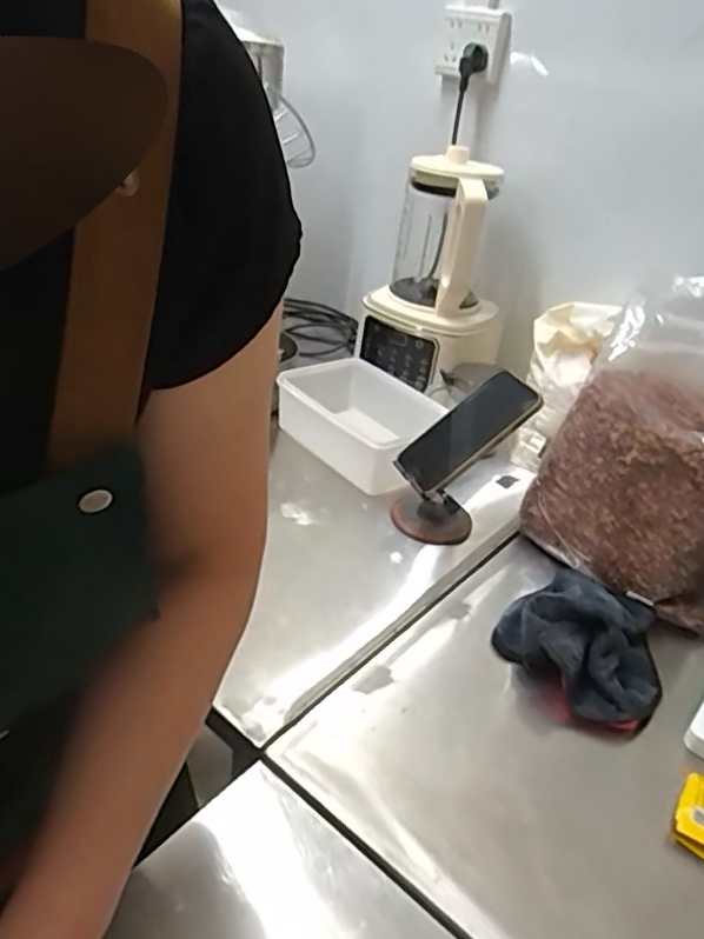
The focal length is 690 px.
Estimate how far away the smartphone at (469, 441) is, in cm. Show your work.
Edge pixels: (409, 484), (527, 384)
Physical span across the line of sight ≈ 16.7 cm
Span in the image = √((527 - 409)² + (484 - 384)²) = 155 px
Depth = focal length × physical span / span in the image = 690 × 16.7 / 155 = 74.3 cm
